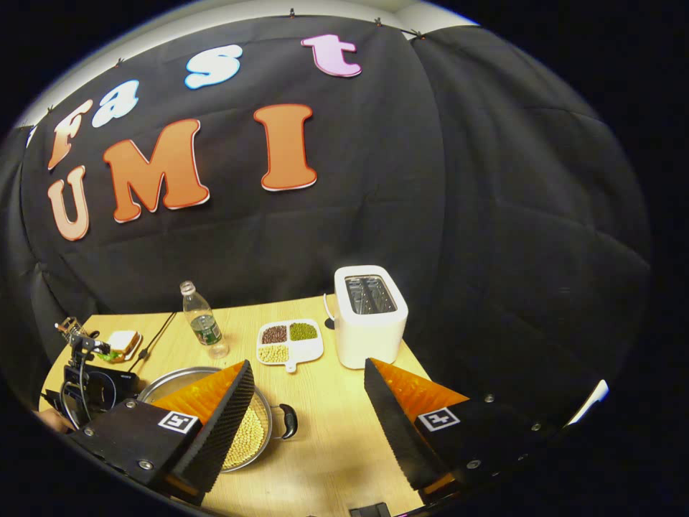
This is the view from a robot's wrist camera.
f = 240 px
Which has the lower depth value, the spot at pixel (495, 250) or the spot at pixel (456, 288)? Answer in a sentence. Comparing the spot at pixel (495, 250) and the spot at pixel (456, 288), the smaller distance from the camera belongs to the spot at pixel (495, 250).
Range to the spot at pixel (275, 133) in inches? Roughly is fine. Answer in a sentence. The spot at pixel (275, 133) has a depth from the camera of 22 inches.
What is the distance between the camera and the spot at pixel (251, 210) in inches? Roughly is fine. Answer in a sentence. The spot at pixel (251, 210) lies at roughly 25 inches from the camera.
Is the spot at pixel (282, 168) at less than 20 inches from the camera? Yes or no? No
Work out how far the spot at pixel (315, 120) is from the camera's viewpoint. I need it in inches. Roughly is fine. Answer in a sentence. The spot at pixel (315, 120) has a depth from the camera of 22 inches.
